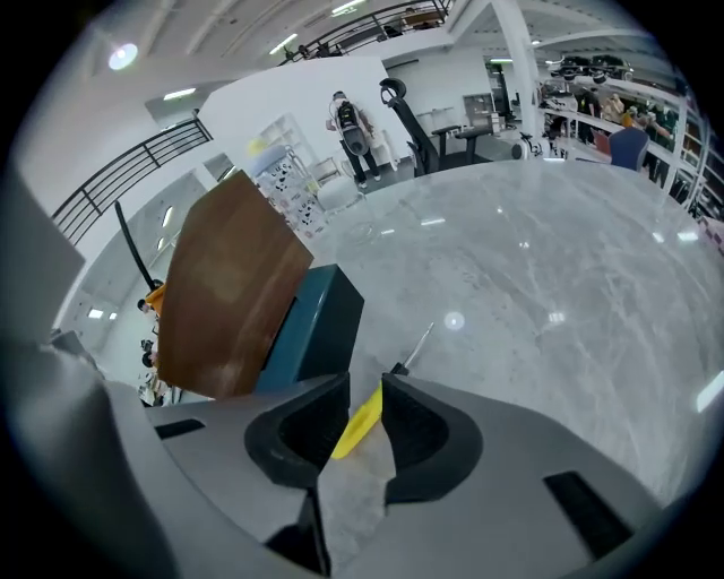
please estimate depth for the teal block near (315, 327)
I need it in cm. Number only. 13.3
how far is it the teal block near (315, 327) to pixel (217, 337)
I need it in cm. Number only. 7.4
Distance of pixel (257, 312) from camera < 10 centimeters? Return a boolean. false
